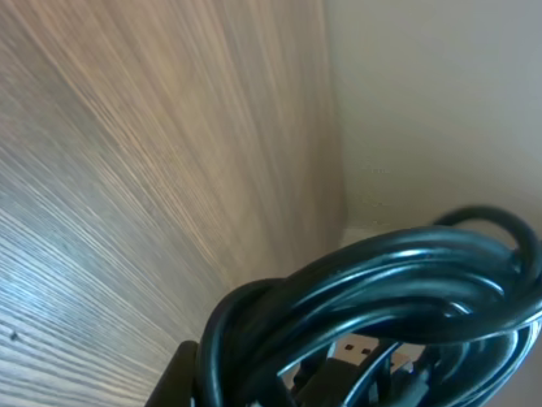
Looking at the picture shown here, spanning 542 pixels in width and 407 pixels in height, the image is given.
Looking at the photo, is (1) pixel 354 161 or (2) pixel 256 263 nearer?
(2) pixel 256 263

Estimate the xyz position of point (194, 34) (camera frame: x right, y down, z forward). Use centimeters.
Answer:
(-6.1, -13.3, 33.0)

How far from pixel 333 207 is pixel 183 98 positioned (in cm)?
60.4

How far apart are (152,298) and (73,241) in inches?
4.60

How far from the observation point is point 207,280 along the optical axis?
17.48 inches

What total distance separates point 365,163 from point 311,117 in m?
0.261

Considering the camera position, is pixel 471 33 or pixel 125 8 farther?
pixel 471 33

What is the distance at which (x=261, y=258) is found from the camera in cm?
57.8

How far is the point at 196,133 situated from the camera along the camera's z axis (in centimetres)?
36.5

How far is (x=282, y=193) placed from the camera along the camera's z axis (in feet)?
1.958

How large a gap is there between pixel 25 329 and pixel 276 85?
0.370 meters

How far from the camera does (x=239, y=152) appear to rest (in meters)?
0.450

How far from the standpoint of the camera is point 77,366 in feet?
0.936

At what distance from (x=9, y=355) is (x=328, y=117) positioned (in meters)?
0.588

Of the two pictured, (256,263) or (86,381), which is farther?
(256,263)

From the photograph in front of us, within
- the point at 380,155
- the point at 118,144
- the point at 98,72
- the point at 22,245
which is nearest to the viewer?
the point at 22,245

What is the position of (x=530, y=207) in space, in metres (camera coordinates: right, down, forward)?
(0.458, 0.008, 0.798)

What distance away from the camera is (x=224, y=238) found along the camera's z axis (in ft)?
1.504

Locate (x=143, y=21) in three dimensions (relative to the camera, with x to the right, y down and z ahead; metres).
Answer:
(-0.086, -0.122, 0.277)

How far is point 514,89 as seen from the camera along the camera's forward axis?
60.6 centimetres

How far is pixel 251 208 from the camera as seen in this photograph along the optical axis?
50.9 cm

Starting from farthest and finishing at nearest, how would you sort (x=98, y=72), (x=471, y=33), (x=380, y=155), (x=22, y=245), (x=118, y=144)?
(x=380, y=155) → (x=471, y=33) → (x=118, y=144) → (x=98, y=72) → (x=22, y=245)

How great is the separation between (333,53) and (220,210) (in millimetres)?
353
